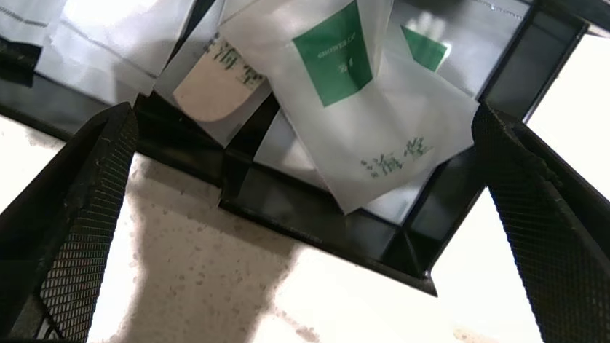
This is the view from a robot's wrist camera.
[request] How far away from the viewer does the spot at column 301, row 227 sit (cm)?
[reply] 17.0
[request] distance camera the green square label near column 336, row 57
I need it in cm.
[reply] 17.0
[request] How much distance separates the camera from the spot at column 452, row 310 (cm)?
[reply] 25.3
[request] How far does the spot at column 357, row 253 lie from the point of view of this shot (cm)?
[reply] 17.3
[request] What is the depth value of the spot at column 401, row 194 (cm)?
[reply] 20.2
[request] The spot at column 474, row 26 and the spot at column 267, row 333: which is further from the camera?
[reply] spot at column 267, row 333
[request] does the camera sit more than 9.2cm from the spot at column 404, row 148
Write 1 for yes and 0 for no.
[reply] 1
